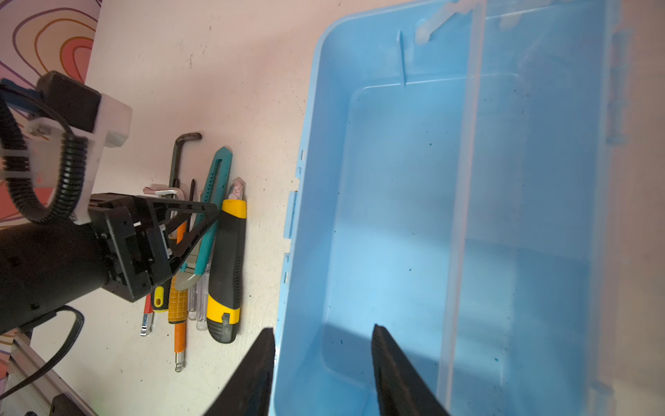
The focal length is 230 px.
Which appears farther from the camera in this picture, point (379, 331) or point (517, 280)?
point (517, 280)

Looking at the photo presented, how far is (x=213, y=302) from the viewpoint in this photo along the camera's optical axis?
0.816ft

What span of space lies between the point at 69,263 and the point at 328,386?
20.4 centimetres

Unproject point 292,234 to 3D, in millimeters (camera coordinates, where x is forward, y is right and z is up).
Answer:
(159, -18, -18)

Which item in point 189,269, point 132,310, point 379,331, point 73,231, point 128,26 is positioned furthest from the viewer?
point 128,26

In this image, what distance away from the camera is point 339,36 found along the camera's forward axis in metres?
0.169

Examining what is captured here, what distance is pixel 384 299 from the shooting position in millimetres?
197

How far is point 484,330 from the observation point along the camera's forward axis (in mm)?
169

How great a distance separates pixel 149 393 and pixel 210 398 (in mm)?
108

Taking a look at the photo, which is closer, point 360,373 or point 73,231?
point 73,231

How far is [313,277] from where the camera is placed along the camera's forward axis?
19.0 cm

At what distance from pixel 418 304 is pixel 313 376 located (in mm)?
103

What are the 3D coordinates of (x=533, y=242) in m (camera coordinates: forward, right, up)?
(0.163, 0.150, -0.023)

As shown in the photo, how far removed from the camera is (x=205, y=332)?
0.900ft

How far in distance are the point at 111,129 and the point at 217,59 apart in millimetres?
198

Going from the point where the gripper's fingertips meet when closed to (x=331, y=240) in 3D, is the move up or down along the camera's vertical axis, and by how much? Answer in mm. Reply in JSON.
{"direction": "up", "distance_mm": 21}

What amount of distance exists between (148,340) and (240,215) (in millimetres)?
220

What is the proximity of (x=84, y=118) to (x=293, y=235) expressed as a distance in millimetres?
161

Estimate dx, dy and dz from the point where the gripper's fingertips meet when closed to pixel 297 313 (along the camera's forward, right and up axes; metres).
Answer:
(0.076, -0.015, -0.022)

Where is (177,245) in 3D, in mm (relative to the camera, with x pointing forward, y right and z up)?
(214, -130, -33)

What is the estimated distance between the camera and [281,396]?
158mm

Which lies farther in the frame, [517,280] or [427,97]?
[427,97]

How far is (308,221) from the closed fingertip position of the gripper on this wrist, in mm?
88

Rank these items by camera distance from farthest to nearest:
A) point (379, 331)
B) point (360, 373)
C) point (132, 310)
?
point (132, 310) → point (360, 373) → point (379, 331)

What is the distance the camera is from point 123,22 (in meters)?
0.431

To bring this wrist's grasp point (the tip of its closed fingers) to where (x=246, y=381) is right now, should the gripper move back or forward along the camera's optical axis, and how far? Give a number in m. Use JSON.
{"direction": "back", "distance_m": 0.028}

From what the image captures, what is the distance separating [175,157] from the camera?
320 mm
